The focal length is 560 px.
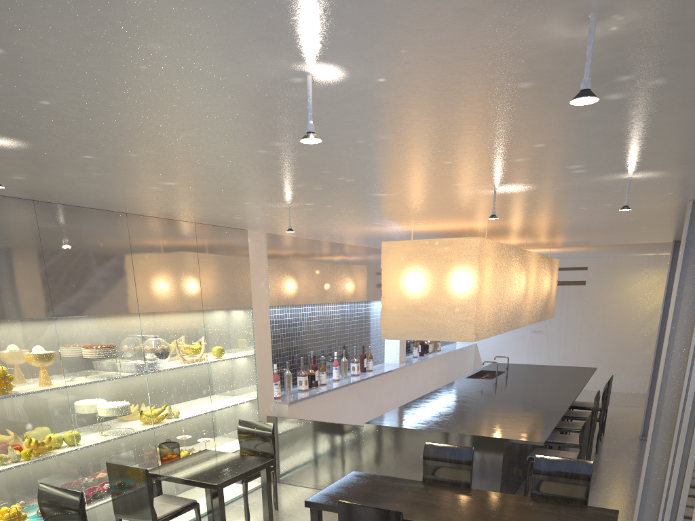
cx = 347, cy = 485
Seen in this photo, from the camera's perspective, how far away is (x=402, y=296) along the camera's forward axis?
2.48 metres

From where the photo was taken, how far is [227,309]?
248cm

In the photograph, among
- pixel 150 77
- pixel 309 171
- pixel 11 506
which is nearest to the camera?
pixel 150 77

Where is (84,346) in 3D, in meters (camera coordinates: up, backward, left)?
(0.46, -1.87, 0.88)

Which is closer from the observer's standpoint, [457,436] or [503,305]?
[457,436]

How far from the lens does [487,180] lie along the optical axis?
1418 millimetres

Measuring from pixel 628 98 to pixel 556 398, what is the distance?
249 centimetres

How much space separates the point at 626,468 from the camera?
3.15 metres

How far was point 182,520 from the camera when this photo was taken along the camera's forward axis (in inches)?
95.1

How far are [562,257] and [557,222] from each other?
3082mm

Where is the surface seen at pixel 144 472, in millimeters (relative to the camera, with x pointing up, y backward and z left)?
(41, -1855, 675)

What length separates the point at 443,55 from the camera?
66 centimetres

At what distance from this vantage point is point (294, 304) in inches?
125

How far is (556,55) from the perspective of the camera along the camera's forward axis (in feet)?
2.18

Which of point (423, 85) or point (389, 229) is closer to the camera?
point (423, 85)

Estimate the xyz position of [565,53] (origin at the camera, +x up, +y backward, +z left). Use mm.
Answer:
(508, -658, -257)

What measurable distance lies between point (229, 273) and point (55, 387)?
3.25ft

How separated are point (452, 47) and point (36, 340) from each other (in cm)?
153

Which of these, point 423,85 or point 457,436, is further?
point 457,436

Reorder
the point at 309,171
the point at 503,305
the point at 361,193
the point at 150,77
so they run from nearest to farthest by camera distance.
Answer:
the point at 150,77 < the point at 309,171 < the point at 361,193 < the point at 503,305

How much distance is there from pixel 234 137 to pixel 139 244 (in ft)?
3.85

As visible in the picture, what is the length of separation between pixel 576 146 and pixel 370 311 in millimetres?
3032

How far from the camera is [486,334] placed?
2.58m
